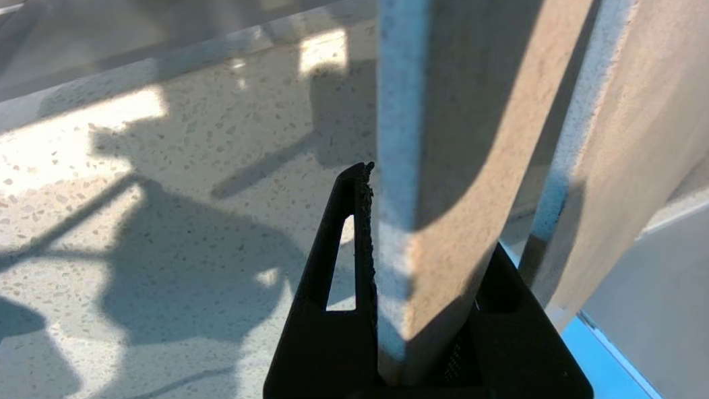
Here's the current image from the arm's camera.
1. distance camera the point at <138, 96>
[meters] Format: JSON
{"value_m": 0.174}
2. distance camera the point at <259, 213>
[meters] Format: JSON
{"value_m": 0.227}
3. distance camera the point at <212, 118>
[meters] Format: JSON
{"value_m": 0.189}
